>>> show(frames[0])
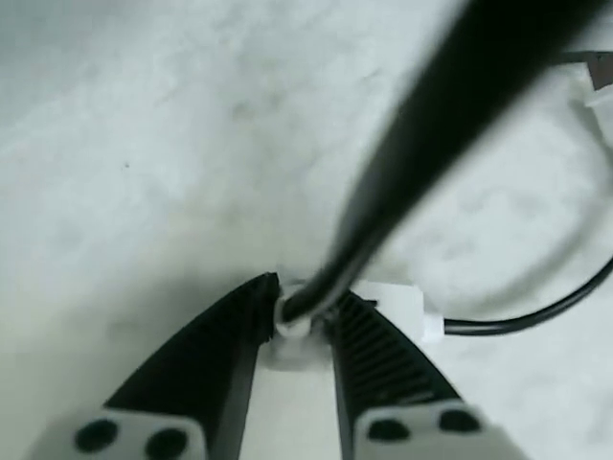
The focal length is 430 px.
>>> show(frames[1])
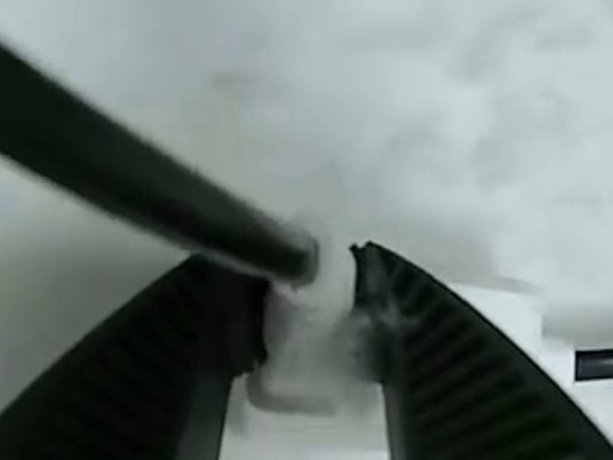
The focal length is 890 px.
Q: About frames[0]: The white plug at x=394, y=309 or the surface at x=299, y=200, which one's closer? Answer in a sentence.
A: Between the surface at x=299, y=200 and the white plug at x=394, y=309, the one more in the foreground is the white plug at x=394, y=309.
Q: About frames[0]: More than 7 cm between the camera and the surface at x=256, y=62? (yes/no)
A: Yes.
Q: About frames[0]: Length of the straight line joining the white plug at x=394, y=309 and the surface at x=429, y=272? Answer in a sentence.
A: Measured in 3D, the distance from the white plug at x=394, y=309 to the surface at x=429, y=272 is 2.7 cm.
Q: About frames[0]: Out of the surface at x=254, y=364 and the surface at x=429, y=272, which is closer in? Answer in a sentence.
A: Of the surface at x=254, y=364 and the surface at x=429, y=272, the shallower in depth is the surface at x=254, y=364.
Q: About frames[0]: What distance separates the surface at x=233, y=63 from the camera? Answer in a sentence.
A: In camera coordinates, the surface at x=233, y=63 has a depth of 16.8 cm.
